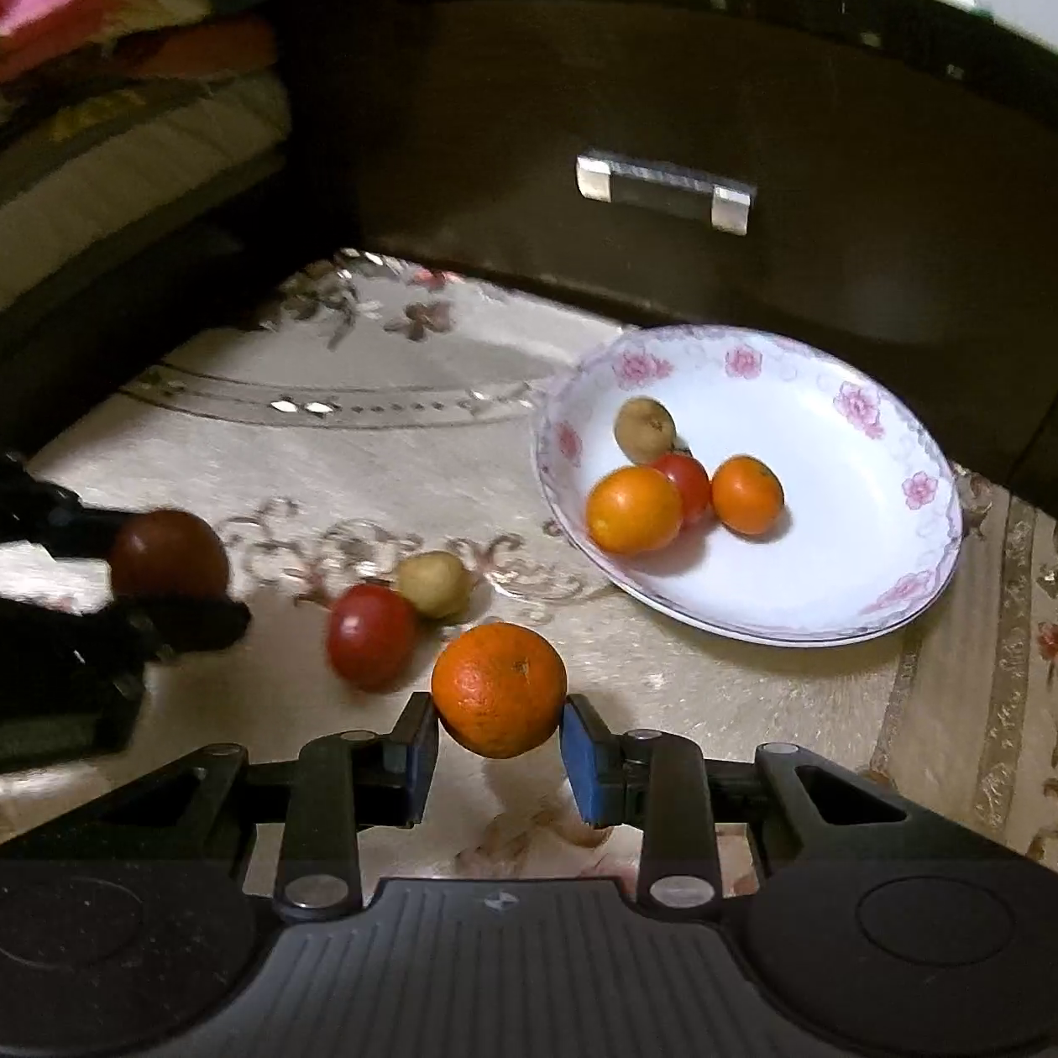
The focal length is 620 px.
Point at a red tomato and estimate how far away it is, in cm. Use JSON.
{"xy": [372, 624], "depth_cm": 20.0}
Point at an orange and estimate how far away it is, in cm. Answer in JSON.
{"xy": [498, 684], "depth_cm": 13.2}
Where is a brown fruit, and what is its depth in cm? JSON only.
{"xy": [642, 430], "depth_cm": 24.7}
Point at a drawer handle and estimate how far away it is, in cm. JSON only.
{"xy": [605, 176], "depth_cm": 26.2}
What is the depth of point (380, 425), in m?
0.294
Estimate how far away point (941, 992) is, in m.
0.034
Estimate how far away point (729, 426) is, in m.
0.274
